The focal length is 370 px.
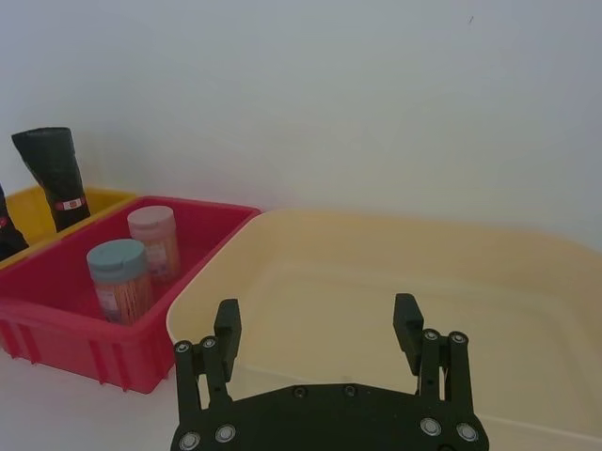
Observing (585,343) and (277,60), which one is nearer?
(585,343)

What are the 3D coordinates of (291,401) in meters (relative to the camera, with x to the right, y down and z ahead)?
(-0.003, 0.052, 0.108)

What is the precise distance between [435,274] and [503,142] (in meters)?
0.151

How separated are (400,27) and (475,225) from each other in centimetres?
20.7

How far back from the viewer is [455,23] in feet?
1.093

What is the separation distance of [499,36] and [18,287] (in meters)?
0.498

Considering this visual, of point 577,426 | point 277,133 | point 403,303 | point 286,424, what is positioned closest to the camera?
point 286,424

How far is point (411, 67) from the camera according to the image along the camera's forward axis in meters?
0.357

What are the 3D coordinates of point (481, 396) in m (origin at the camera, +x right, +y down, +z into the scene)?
(0.138, 0.132, 0.283)

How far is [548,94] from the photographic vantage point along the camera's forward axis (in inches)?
13.30

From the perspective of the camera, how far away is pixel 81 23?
0.433 m

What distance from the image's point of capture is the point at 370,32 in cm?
35.3

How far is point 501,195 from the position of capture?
1.236ft

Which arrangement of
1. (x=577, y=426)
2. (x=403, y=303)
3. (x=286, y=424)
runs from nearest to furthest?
(x=286, y=424) → (x=403, y=303) → (x=577, y=426)

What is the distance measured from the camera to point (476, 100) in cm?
35.5

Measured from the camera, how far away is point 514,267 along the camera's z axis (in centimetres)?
37.4

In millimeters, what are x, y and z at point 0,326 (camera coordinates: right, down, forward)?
(-252, 84, 305)

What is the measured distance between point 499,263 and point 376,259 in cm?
12.6

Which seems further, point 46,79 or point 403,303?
point 46,79

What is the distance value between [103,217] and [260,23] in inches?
11.20

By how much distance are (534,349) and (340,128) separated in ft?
0.920

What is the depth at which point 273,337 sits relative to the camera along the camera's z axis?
0.356 m

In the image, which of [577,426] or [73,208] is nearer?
[577,426]
